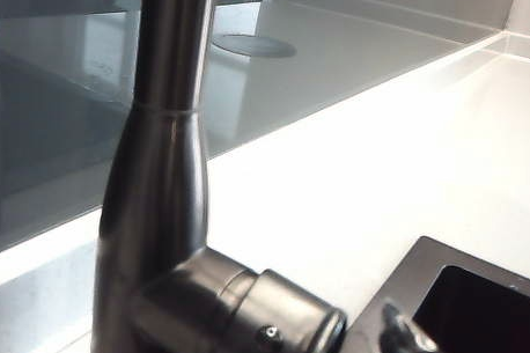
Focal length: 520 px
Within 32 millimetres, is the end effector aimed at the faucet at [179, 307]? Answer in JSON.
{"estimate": false}
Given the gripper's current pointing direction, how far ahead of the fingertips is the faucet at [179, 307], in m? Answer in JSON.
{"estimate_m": 0.059}
